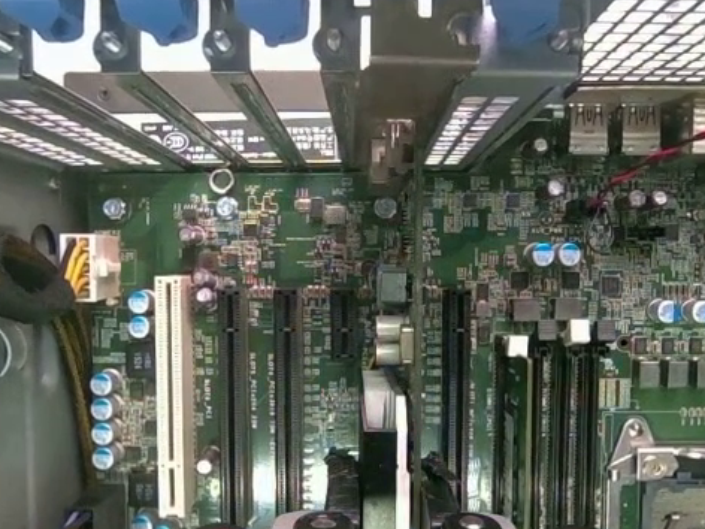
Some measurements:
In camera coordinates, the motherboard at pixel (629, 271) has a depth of 21 cm.
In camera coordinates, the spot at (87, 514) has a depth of 20 cm.
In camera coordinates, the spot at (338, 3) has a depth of 11 cm.
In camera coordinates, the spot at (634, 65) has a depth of 16 cm.
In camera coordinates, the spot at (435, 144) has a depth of 17 cm.
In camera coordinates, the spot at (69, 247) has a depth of 20 cm.
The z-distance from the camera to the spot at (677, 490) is 21 cm.
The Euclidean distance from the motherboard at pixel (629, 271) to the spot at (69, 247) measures 20 cm.
